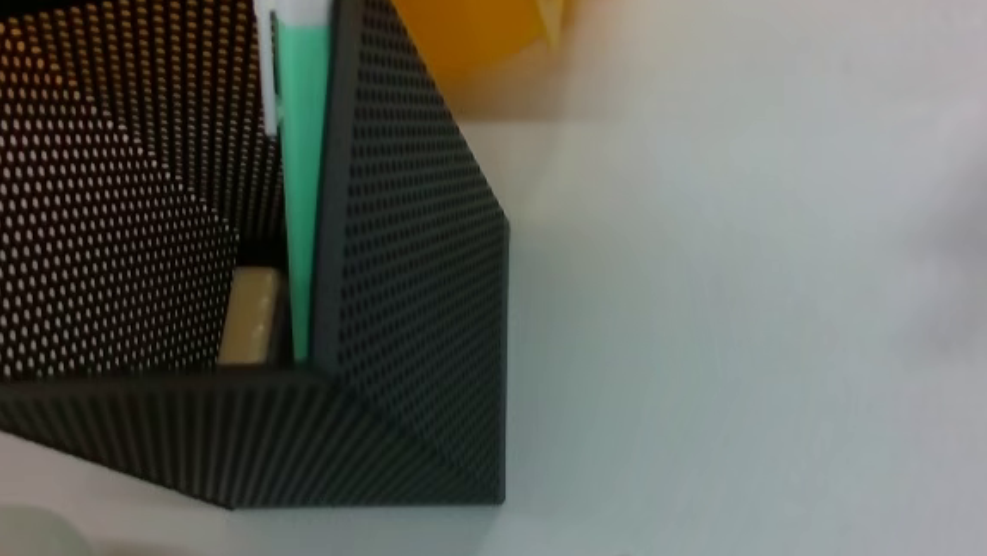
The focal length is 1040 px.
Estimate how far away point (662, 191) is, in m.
0.249
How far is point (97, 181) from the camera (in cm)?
21.3
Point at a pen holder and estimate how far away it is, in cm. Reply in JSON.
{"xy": [98, 188], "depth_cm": 21.3}
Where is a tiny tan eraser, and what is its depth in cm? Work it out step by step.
Pixel: (255, 288)
Edges: (228, 313), (272, 321)
Size in the image = √((272 - 228)² + (321 - 313)²) = 45 px
Actual size ≈ 1.1 cm
Distance = focal length × actual size / size in the image = 1040 × 1.1 / 45 = 25.4 cm
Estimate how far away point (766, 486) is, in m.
0.221
